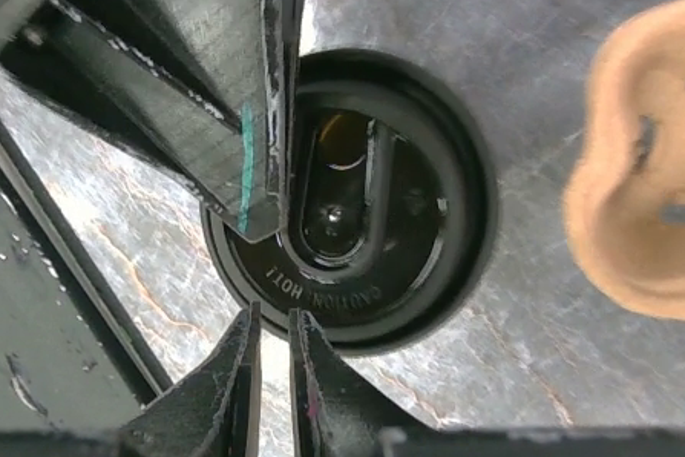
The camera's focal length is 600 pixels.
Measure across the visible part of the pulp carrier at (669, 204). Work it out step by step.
Actual size ≈ 10.1 cm
Endpoints: (669, 3), (669, 318)
Size in pixels = 318 − 3 = 315 px
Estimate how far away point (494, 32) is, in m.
0.236
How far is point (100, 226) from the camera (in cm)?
31.4
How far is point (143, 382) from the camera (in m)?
0.331
